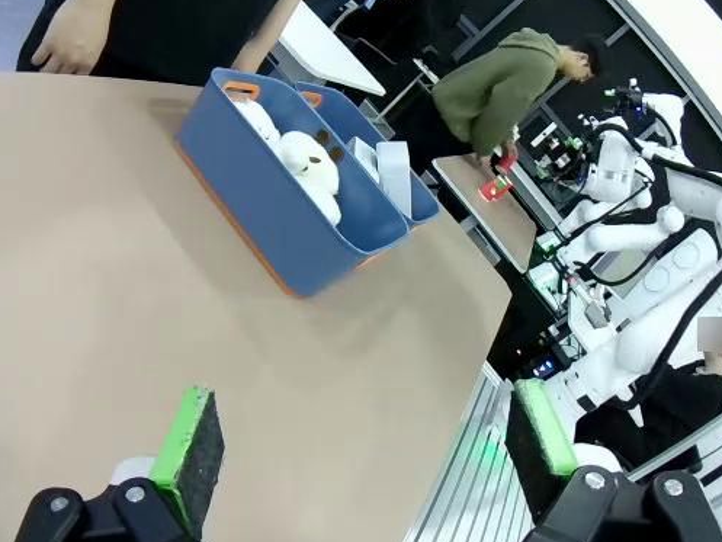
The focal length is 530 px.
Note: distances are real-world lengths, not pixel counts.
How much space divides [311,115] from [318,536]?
53.7 centimetres

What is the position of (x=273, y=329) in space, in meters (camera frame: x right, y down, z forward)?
(-0.085, 0.057, 0.505)

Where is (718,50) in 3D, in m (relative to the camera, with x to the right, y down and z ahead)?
(2.829, -1.729, 3.222)

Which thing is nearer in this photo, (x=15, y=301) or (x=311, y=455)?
(x=15, y=301)

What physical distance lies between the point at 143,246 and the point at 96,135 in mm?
143

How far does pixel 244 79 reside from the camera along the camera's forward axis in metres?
0.63

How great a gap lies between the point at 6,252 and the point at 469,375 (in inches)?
24.66

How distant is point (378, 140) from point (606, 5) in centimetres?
402.1

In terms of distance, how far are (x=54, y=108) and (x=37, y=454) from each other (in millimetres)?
352

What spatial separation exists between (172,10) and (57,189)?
1.267 ft

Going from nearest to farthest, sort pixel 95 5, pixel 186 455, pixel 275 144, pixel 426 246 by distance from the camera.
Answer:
pixel 186 455 < pixel 95 5 < pixel 275 144 < pixel 426 246

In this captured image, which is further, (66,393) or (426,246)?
(426,246)

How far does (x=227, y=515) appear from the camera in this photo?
0.34 m

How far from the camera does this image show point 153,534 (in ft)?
0.27

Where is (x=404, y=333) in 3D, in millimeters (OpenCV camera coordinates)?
(58, 83, 694)

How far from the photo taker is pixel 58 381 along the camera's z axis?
302 millimetres

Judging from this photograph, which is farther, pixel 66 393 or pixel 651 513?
pixel 66 393

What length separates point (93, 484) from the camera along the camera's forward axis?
0.908ft

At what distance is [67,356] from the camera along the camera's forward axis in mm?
318

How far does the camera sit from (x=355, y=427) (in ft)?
1.63

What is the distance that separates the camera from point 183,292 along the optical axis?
44.6 cm

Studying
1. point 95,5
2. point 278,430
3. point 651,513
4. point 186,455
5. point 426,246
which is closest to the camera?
point 651,513

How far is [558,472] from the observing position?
101 millimetres
